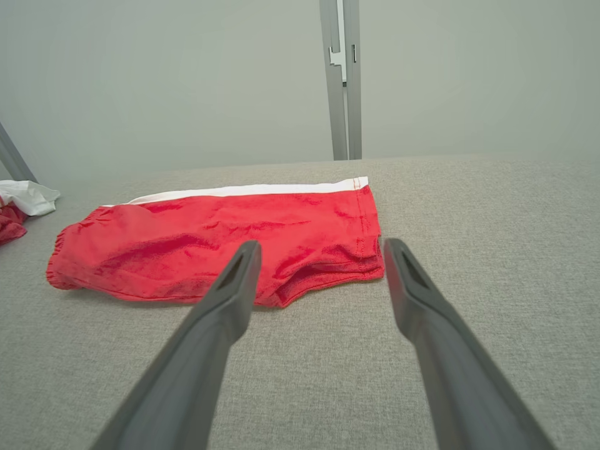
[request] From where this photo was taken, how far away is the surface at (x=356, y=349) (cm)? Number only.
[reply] 21.8
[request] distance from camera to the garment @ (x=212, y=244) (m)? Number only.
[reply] 0.295
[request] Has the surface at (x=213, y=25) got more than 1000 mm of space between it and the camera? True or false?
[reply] false
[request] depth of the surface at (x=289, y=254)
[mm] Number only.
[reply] 263
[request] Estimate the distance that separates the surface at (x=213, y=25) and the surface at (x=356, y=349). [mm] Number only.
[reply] 744
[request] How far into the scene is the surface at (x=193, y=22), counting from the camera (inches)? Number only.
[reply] 27.0
